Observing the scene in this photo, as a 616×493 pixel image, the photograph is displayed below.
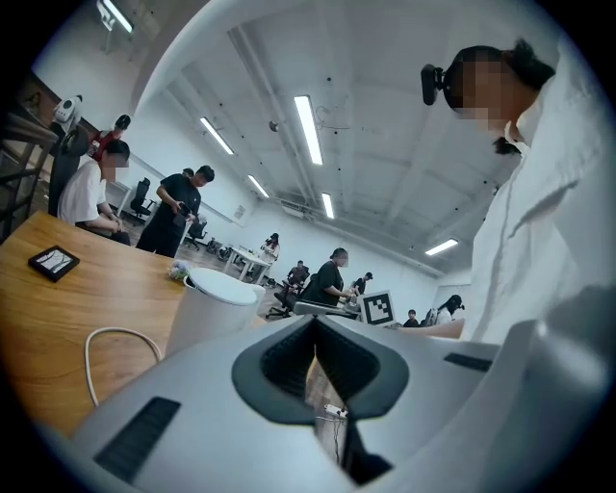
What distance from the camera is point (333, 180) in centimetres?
396.8

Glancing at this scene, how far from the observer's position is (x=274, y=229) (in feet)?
19.156

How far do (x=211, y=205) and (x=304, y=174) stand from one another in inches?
138.08

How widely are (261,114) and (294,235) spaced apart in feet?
13.267

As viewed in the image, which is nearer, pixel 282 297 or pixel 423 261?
pixel 282 297

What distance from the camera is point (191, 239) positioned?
12.933 feet

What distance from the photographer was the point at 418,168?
2.229m

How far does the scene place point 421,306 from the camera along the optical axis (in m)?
4.007

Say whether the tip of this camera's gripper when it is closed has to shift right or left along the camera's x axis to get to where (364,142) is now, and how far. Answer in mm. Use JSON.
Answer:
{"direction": "right", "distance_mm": 1100}

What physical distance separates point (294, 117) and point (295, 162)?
1.280m

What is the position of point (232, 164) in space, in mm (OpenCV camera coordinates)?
(-2717, -2850, 4393)

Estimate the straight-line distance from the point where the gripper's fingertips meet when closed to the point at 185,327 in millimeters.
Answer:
228

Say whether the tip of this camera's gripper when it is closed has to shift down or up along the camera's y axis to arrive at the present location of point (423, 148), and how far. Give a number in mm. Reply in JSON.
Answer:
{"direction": "up", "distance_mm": 1698}

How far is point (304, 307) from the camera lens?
0.257 meters

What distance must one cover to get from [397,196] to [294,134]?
2929 millimetres

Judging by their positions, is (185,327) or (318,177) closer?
(185,327)

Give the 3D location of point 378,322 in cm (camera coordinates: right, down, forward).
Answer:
(11.9, 13.3, 22.0)

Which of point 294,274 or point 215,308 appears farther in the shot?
point 294,274

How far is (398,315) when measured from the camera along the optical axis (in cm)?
411.5

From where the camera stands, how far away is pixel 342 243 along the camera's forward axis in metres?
5.180

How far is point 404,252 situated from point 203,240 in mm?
7239

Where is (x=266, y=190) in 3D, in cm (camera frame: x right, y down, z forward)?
(-166.7, -210.4, 525.9)

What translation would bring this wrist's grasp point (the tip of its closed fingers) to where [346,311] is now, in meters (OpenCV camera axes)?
(0.059, 0.067, 0.135)

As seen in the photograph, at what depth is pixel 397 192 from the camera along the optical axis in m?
3.239

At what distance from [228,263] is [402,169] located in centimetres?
431.3

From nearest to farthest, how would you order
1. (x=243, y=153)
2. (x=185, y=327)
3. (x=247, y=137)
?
(x=185, y=327) < (x=247, y=137) < (x=243, y=153)

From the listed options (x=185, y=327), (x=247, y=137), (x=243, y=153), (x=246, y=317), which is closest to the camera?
(x=185, y=327)
